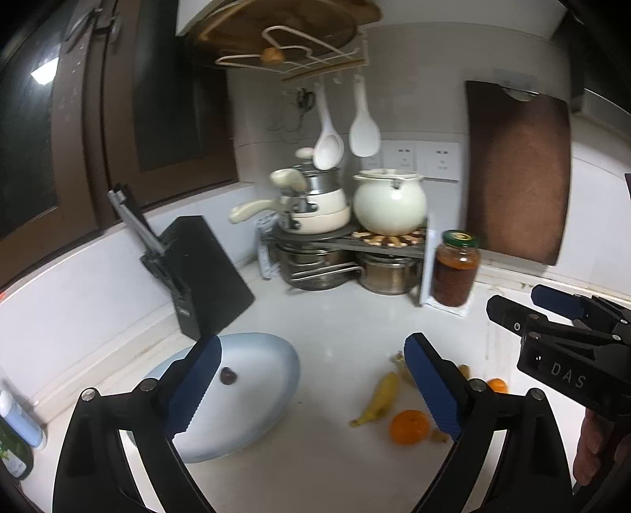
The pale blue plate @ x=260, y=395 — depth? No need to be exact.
~32 centimetres

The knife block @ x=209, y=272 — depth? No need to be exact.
~41 centimetres

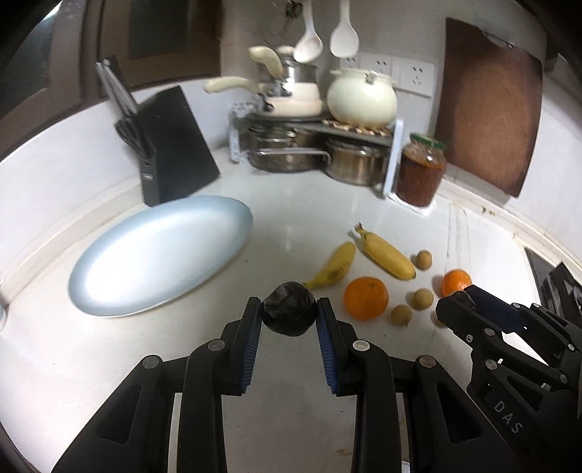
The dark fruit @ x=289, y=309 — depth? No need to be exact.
~11 centimetres

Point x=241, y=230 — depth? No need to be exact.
~31 centimetres

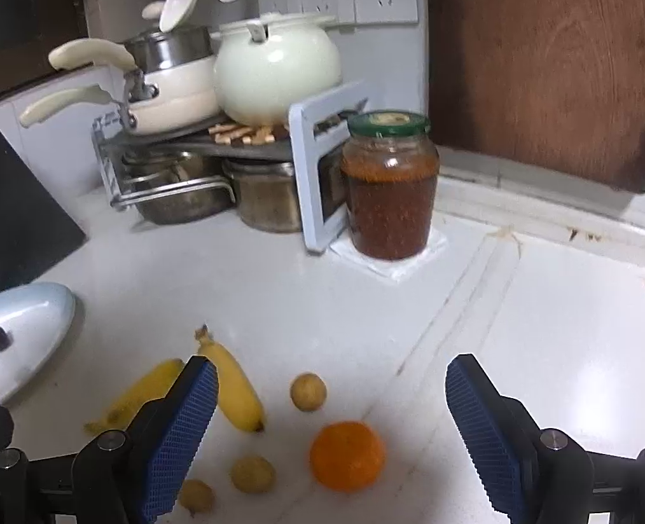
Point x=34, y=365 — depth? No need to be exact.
~31 centimetres

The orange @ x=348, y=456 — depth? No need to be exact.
~20 centimetres

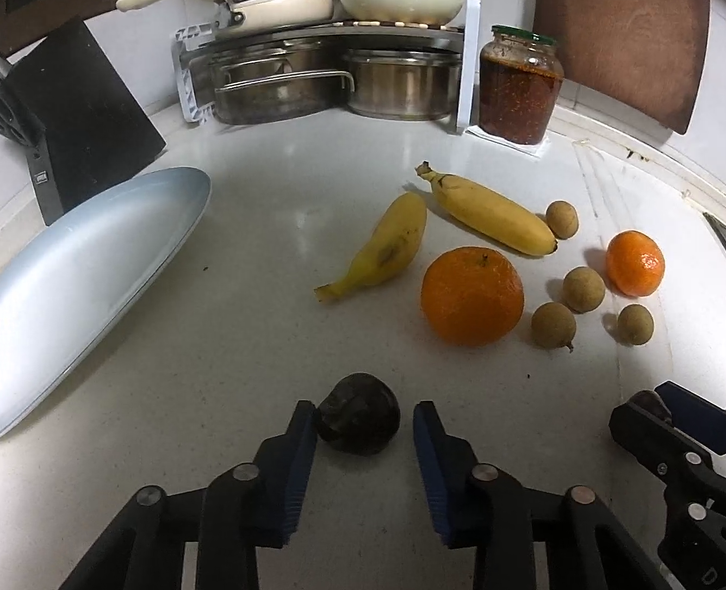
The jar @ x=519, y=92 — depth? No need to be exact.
~29 centimetres

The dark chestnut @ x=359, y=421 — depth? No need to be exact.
~10 centimetres

